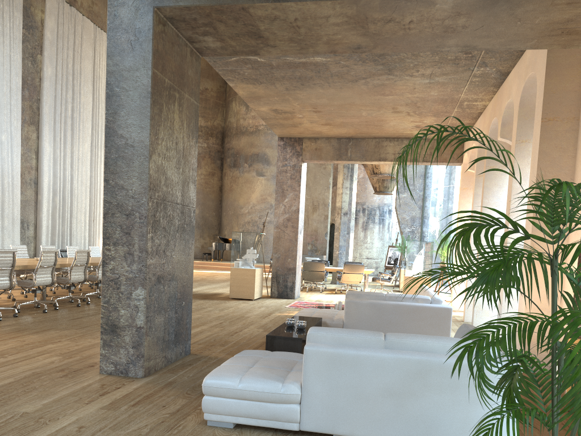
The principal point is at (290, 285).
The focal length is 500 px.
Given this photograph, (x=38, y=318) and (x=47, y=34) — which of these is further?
(x=47, y=34)

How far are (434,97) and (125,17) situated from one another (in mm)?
5522

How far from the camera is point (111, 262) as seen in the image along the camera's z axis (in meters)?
4.54

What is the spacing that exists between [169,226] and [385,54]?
12.6 feet

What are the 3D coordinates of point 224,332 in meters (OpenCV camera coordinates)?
(-0.94, 0.67, 7.12)

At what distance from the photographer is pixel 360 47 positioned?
4929 mm

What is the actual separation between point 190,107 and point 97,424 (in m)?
3.36

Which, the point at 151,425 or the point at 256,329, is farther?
the point at 256,329

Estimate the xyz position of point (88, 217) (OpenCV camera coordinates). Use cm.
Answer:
(-725, -245, 1792)

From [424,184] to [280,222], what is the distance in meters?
7.66

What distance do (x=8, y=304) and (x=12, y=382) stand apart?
536 centimetres

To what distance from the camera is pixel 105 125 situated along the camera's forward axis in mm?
4459

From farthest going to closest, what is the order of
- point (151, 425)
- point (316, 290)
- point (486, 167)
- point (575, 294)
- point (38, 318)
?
point (316, 290) → point (486, 167) → point (38, 318) → point (151, 425) → point (575, 294)

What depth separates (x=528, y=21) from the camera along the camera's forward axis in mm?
4211

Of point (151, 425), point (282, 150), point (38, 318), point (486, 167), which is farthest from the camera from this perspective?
point (282, 150)

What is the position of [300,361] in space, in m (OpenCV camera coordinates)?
(0.08, 0.60, 3.93)

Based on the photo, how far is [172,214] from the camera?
4944 mm

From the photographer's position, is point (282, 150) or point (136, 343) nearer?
point (136, 343)

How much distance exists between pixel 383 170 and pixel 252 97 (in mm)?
7814

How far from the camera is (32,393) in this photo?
3.97m

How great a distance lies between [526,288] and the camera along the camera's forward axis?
18.1ft

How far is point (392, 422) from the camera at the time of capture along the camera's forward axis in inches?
126

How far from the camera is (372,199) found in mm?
24731
